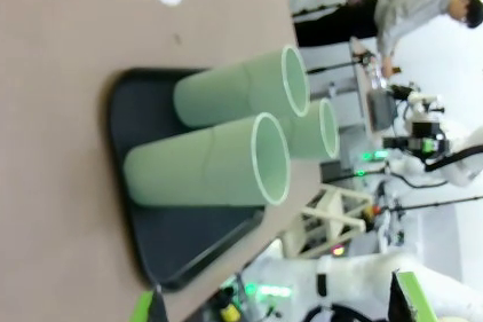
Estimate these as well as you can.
> What displacement of the black tray at (x=179, y=240), in camera-frame left/right, up/down and forward/back, would make it coincide with the cup at (x=229, y=164)?
right: 6.8 centimetres, then up: 10.3 centimetres, then back: 14.0 centimetres
> is a 10 centimetres opening between the fingers wide enough for the cup?
yes
